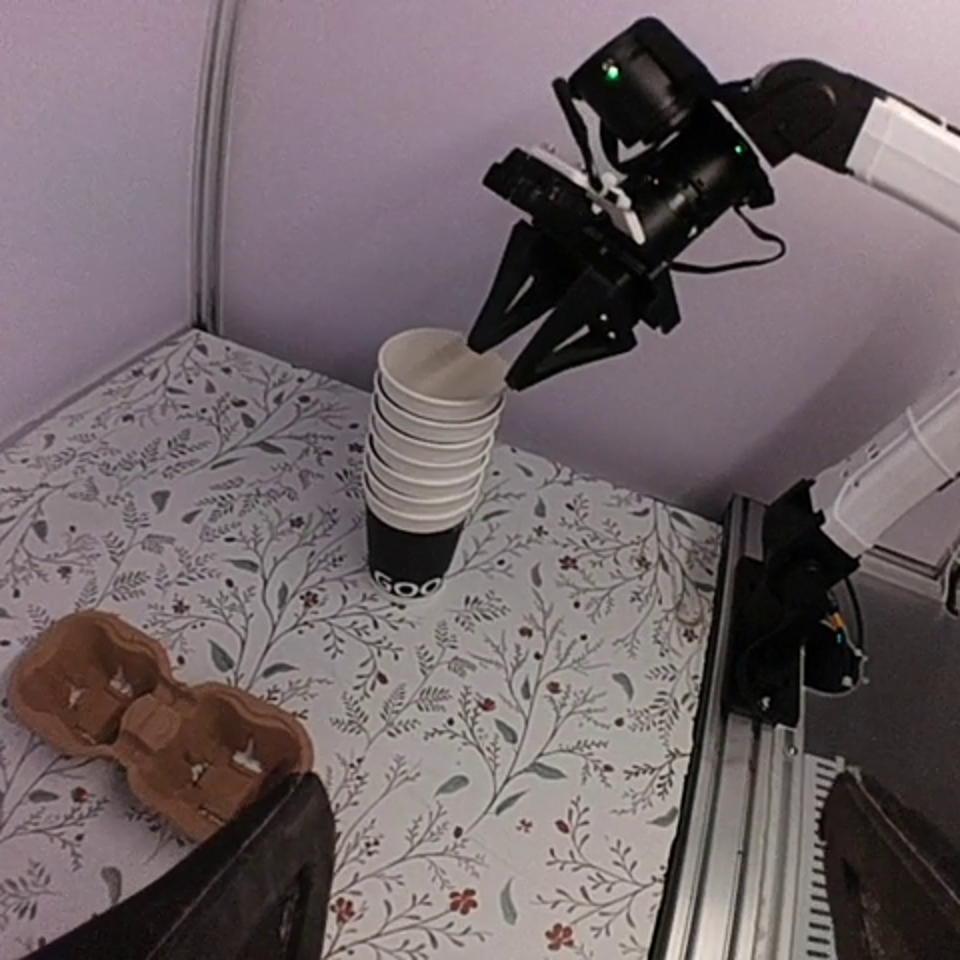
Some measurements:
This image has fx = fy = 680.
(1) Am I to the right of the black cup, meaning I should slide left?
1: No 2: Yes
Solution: 2: Yes
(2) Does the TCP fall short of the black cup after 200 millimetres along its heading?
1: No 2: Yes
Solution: 2: Yes
